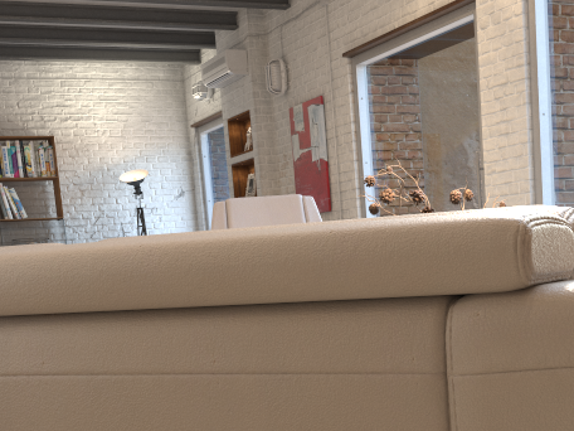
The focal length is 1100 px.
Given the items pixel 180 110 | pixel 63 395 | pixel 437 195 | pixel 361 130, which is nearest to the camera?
pixel 63 395

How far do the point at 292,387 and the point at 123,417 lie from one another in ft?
0.93

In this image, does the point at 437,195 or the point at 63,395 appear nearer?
the point at 63,395

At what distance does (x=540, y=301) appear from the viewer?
1.30 meters

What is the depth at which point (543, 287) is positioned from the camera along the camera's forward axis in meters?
1.33

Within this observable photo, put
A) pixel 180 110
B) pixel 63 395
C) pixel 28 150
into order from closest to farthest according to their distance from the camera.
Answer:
pixel 63 395 → pixel 28 150 → pixel 180 110

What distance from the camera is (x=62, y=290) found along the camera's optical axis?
1.63m

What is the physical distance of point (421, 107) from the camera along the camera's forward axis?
27.4 ft

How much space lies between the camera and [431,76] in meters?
8.18

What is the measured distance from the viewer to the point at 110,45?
12.5m

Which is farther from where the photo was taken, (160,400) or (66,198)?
(66,198)

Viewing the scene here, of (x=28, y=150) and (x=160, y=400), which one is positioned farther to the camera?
(x=28, y=150)

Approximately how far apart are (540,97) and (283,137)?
4.17 meters

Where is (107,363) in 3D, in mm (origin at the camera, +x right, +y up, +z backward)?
(-257, -212, -1607)

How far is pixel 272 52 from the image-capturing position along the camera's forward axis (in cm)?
1082

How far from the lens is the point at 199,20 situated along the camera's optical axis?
11.0 m

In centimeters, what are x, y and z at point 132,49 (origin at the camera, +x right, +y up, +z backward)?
(-159, 167, -1260)

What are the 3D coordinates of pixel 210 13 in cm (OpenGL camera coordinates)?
(-67, 181, -1103)

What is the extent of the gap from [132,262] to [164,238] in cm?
6

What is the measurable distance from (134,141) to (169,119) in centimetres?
50

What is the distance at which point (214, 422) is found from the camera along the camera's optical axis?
1518mm

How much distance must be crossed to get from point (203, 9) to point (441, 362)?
9.86 metres

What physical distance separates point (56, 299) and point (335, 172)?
26.3 ft
